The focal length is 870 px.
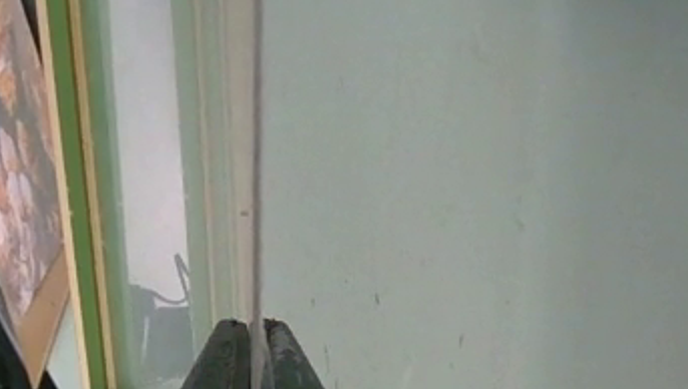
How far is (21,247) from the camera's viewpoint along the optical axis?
563mm

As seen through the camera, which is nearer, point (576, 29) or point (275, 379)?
point (275, 379)

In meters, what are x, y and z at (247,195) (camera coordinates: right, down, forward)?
(-0.029, 0.000, 0.260)

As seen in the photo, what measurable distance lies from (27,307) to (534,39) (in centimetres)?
52.6

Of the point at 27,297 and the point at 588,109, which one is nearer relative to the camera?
the point at 588,109

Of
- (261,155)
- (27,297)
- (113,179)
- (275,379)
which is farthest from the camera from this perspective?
(27,297)

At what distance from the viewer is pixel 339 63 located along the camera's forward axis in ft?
0.67

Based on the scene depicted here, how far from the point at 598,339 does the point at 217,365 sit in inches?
2.83

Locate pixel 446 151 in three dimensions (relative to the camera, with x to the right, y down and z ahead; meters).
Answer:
(0.020, -0.009, 0.178)

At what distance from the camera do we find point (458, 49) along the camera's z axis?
6.67 inches

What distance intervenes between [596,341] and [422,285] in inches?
1.90

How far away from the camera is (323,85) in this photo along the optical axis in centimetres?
21.2

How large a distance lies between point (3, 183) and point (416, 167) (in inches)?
17.79

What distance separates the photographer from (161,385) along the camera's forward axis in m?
0.37

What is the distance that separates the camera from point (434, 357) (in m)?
0.20

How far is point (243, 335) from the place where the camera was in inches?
5.13

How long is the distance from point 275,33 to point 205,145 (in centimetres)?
6.3

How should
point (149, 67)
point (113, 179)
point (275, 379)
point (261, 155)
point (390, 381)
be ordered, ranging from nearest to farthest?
point (275, 379), point (390, 381), point (261, 155), point (149, 67), point (113, 179)

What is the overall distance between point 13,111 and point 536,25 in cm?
41.1

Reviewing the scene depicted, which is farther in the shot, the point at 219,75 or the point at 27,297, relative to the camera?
the point at 27,297

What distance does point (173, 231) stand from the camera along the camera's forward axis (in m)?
0.32

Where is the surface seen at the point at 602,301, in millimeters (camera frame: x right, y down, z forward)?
(43, 18, 150)

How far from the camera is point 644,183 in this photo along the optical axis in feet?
0.46
